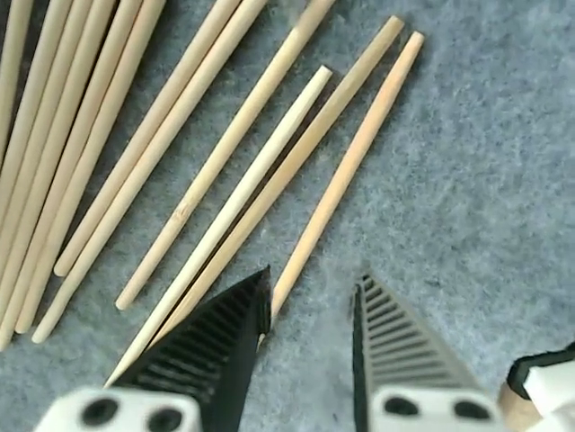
The range from the camera to the point at (x=297, y=375) is 6.8 in.
From the viewpoint of this photo, the point at (x=517, y=396) is 6.2 in away.
From the viewpoint of this photo, the point at (x=84, y=98) is 5.6 in away.
